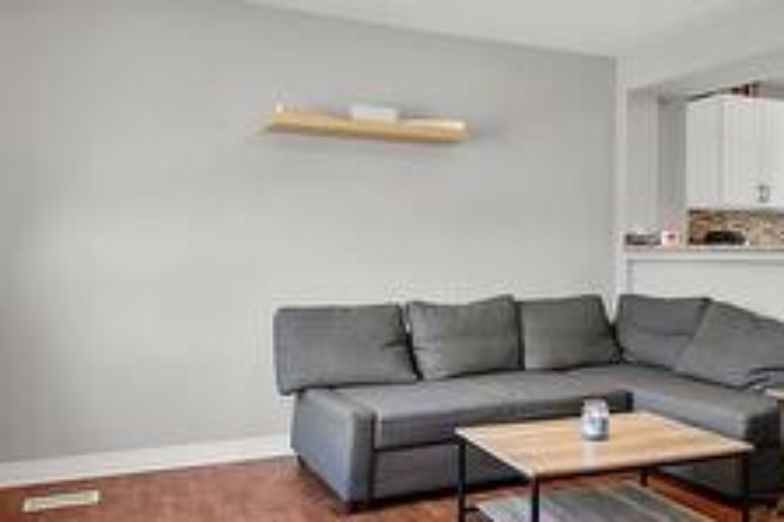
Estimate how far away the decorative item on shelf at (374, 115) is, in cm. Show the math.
Opposite edges: (347, 111), (401, 116)
Real size: about 29.5 cm
Size in pixels = sqrt((401 - 347)^2 + (116 - 111)^2) = 54 px
Focal length: about 720 px
Depth = focal length * real size / size in pixels = 720 * 29.5 / 54 = 393.3 cm
